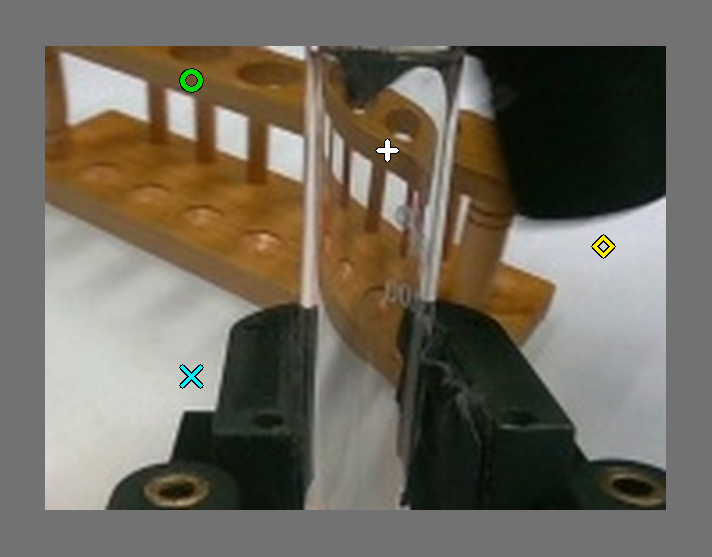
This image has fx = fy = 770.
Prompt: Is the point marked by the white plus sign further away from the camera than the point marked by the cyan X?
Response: No.

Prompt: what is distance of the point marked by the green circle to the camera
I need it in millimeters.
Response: 267

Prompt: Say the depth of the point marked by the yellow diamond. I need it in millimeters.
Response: 359

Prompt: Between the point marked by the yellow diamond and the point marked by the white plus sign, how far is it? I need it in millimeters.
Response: 313

